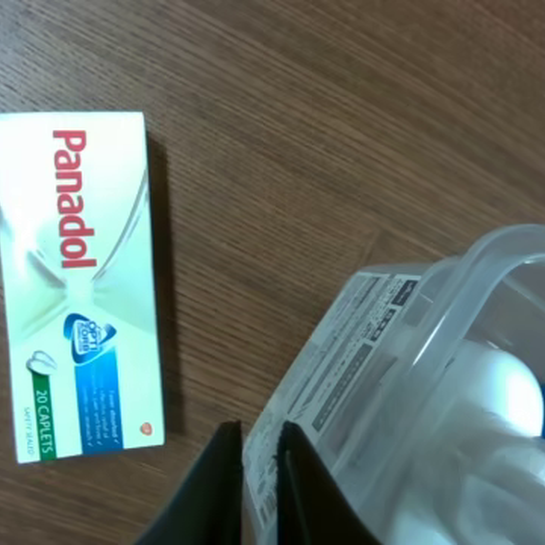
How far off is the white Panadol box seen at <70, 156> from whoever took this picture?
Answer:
167 mm.
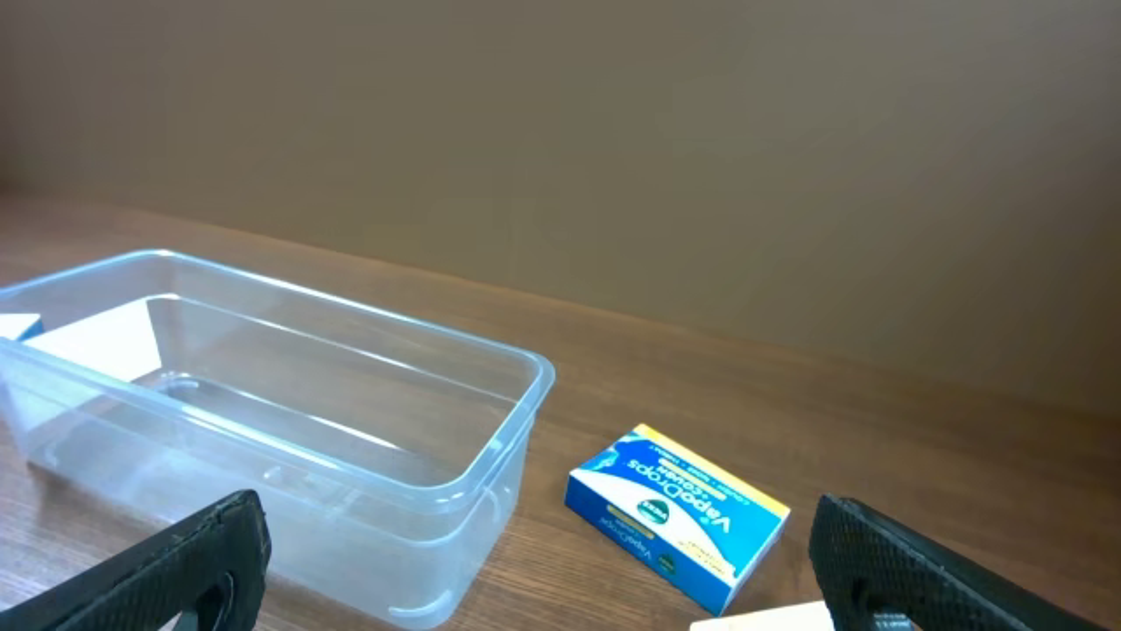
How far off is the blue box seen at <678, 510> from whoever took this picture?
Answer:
331 mm.
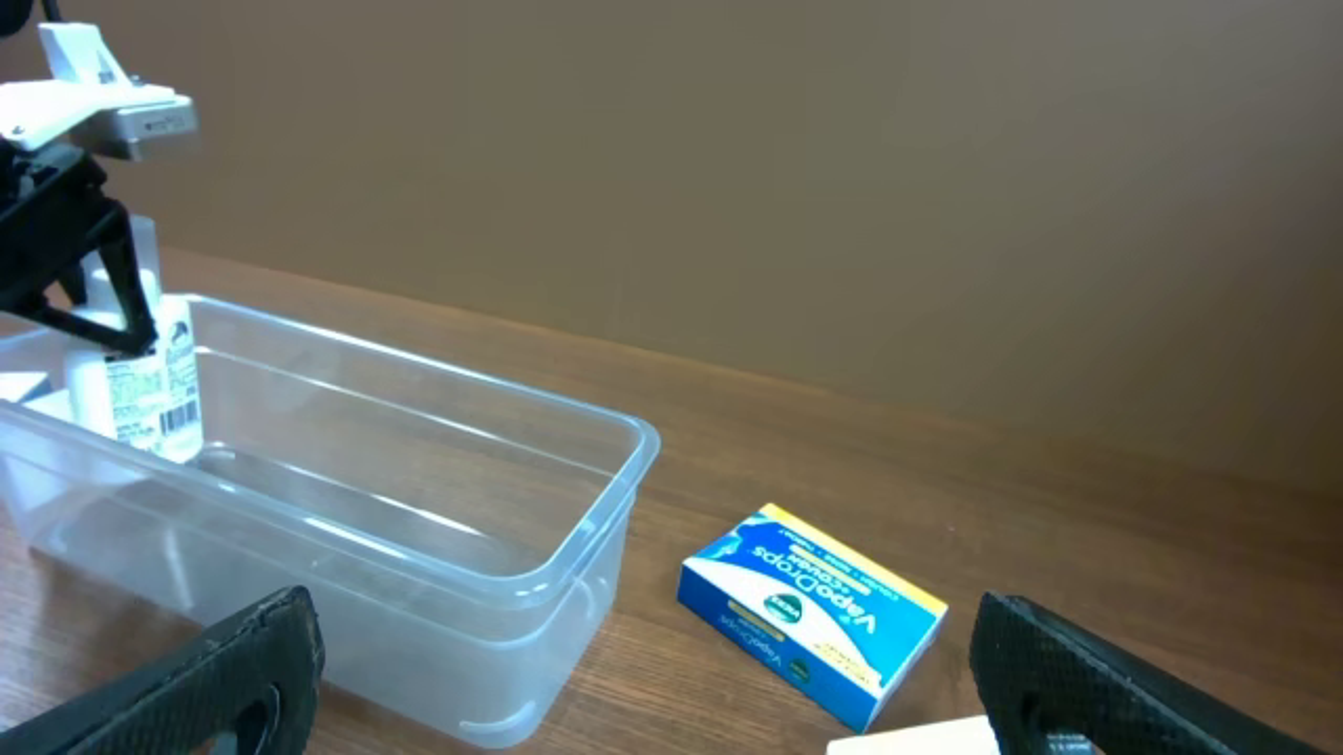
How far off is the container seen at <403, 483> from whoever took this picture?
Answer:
397 mm.
